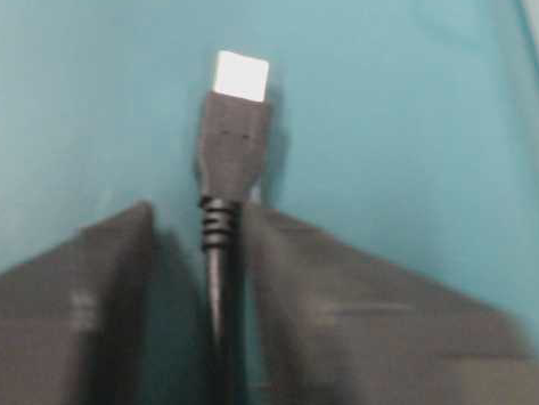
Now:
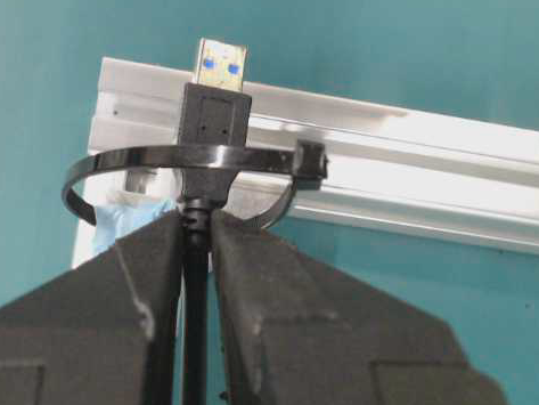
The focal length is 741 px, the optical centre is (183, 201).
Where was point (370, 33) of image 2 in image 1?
out of view
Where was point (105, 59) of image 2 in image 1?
out of view
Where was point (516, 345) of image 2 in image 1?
out of view
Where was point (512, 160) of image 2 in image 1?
out of view
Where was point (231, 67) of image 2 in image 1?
moved
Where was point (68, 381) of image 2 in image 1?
on the gripper
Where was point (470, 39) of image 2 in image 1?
out of view
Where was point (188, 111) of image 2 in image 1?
moved
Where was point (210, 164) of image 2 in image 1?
moved
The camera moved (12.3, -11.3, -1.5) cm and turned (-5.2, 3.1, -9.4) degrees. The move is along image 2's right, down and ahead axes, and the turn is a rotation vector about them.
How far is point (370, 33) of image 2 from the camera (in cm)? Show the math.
In image 1: out of view, so can't triangulate
Estimated depth: about 24.9 cm
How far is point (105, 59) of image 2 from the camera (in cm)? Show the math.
In image 1: out of view, so can't triangulate
Estimated depth: about 20.1 cm
